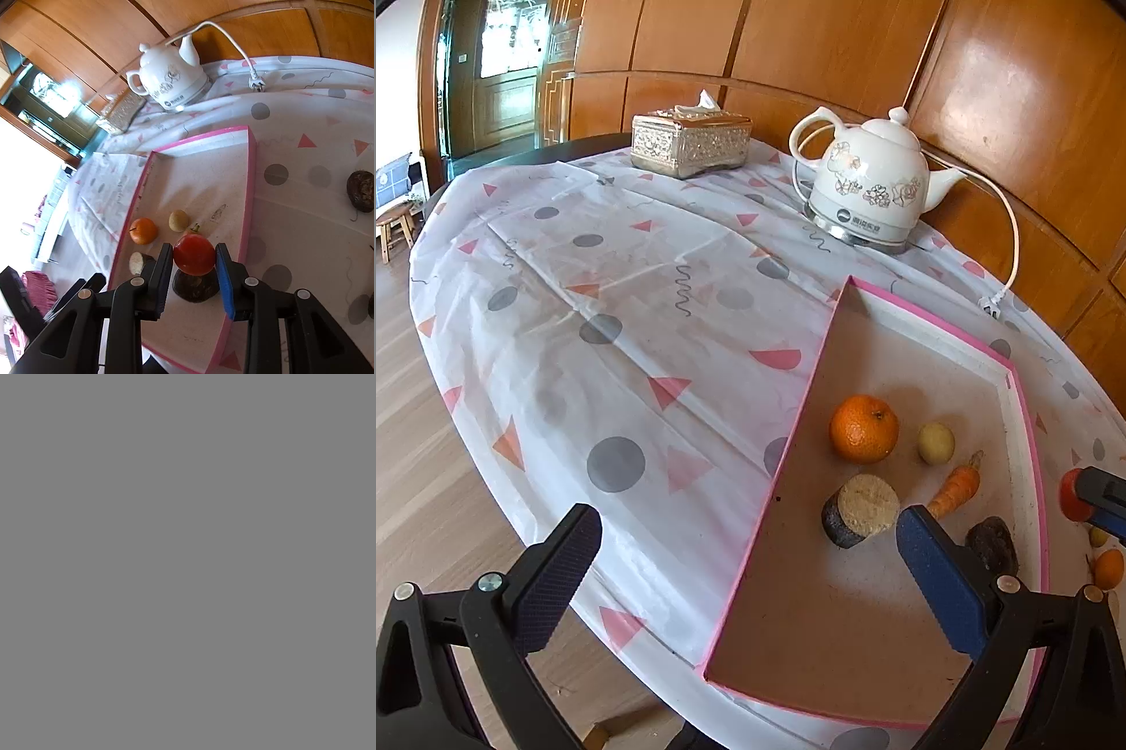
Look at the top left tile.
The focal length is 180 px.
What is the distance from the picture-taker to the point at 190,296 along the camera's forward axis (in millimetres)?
150

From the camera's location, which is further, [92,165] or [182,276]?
[92,165]

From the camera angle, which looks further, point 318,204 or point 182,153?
point 182,153

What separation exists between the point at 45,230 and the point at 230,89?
266.4 centimetres

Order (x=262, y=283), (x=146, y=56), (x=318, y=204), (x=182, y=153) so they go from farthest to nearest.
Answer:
(x=146, y=56) > (x=182, y=153) > (x=318, y=204) > (x=262, y=283)

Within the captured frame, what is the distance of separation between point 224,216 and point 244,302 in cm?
14.3

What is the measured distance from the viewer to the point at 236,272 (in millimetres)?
82

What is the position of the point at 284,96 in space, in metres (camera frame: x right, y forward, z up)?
(0.146, 0.212, 0.141)

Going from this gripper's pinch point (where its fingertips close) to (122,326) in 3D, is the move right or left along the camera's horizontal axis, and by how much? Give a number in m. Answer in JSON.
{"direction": "left", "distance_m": 0.030}

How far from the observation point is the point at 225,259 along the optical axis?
95mm

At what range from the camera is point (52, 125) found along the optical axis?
298.0 centimetres

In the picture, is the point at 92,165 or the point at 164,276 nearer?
the point at 164,276

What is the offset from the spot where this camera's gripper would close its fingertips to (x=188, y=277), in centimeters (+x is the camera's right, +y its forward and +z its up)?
(-0.5, 3.5, -4.5)

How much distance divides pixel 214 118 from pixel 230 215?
7.03 inches

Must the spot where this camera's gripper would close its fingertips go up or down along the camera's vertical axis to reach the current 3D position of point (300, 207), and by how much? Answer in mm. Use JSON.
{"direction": "up", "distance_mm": 26}

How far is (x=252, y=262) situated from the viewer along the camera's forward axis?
16.1 cm

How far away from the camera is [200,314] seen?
0.157m

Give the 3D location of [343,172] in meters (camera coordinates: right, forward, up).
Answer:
(0.180, 0.144, 0.022)

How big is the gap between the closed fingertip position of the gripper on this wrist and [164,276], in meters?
0.046

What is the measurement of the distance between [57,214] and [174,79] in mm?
2393

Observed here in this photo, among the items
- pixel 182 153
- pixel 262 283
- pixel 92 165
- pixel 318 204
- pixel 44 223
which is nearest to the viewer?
pixel 262 283

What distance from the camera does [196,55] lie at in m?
0.320

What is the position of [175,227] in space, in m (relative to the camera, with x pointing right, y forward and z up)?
(-0.014, 0.216, -0.051)

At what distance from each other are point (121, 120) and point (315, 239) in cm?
62.7

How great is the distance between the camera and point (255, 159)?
0.700 feet

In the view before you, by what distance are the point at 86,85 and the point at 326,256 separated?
1.288m

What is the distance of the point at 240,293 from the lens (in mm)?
68
